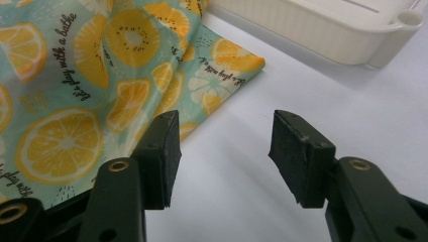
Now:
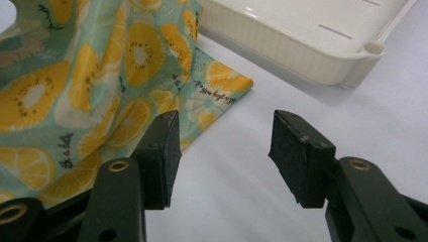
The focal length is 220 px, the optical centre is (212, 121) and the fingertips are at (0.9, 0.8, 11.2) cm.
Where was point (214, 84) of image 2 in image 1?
[221, 61]
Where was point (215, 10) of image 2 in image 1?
out of view
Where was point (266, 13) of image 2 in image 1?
out of view
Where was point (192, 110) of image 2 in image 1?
[195, 90]
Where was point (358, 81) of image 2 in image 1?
[387, 59]
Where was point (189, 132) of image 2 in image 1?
[192, 115]
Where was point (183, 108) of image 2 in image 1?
[185, 87]
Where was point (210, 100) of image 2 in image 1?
[216, 80]
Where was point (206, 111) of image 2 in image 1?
[211, 92]
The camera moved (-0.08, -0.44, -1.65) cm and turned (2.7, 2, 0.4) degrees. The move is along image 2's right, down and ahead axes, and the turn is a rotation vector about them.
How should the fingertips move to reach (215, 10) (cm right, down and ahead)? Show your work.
Same point in image 1: out of view, so can't triangulate
Estimated depth ≈ 21.3 cm
Right of the camera = (x − centre x) × depth ÷ focal length = (215 − 212) × 21.3 ÷ 220 = 0.3 cm
Down from the camera = (y − centre y) × depth ÷ focal length = (10 − 121) × 21.3 ÷ 220 = -10.7 cm
From the fingertips = (right, down, depth) − fingertips = (0.3, -10.7, 21.3) − (0.9, 0.8, 11.2) = (-0.6, -11.5, 10.1) cm
Between the fingers? no
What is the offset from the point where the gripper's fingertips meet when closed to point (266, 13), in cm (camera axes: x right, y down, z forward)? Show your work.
Same point in image 1: out of view, so can't triangulate
Estimated depth ≈ 24.6 cm
Right of the camera = (x − centre x) × depth ÷ focal length = (266 − 212) × 24.6 ÷ 220 = 6.0 cm
Down from the camera = (y − centre y) × depth ÷ focal length = (13 − 121) × 24.6 ÷ 220 = -12.1 cm
From the fingertips = (right, down, depth) − fingertips = (6.0, -12.1, 24.6) − (0.9, 0.8, 11.2) = (5.1, -12.9, 13.4) cm
Between the fingers? no
